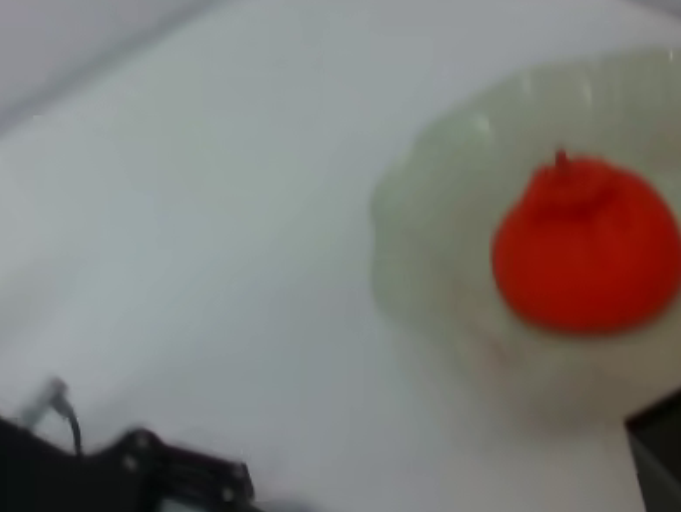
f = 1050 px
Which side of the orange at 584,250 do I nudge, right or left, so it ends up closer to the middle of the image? Right.
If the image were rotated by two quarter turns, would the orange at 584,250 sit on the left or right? Left.
